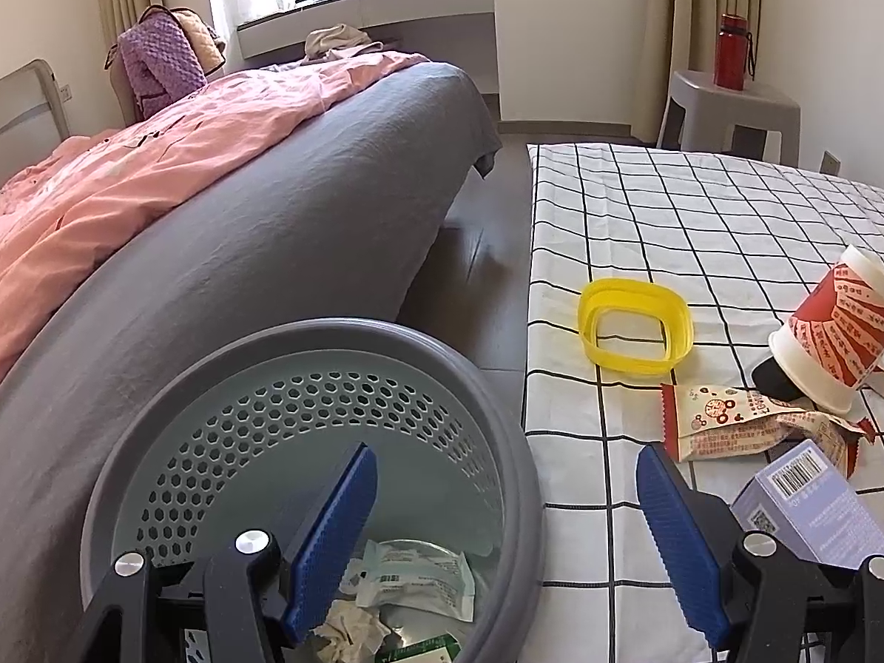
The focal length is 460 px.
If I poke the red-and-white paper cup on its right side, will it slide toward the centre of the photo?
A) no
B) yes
B
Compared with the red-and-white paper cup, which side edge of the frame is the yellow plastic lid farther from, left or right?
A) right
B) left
A
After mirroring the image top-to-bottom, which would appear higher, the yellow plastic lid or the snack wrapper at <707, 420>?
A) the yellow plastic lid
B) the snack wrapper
B
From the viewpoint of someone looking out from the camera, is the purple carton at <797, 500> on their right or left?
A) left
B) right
B
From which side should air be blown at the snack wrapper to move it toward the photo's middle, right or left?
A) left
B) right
B
